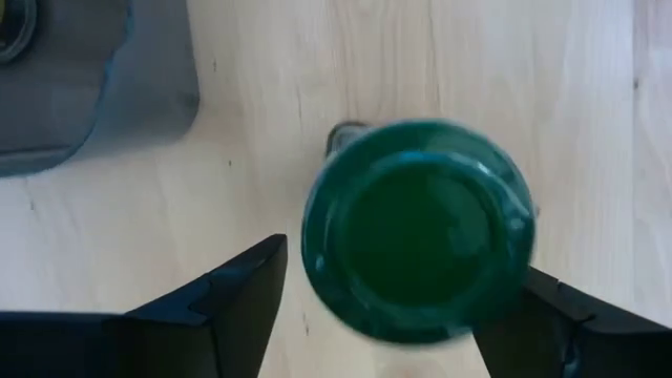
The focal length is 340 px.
Do you know how far the fingertips are from the round green lid?
1) 5 cm 2) 2 cm
Answer: 1
